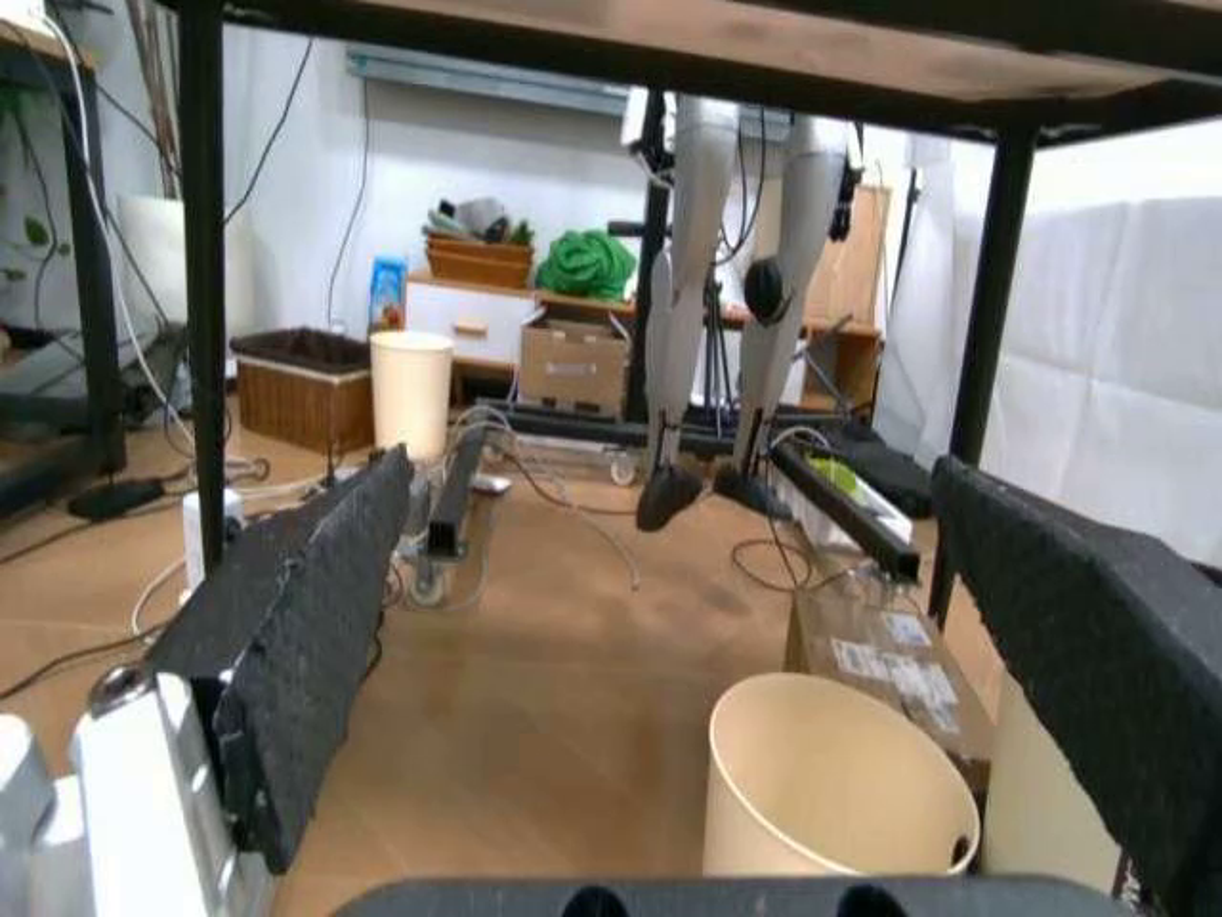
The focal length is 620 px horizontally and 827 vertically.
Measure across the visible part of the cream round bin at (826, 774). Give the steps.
Real span ≈ 22.9 cm
Opposite edges: (708, 772), (962, 777)
Span in the image = √((962 - 708)² + (777 - 772)²) = 254 px
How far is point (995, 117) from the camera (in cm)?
86.9
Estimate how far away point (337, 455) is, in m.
1.880
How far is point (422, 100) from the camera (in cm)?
243.7
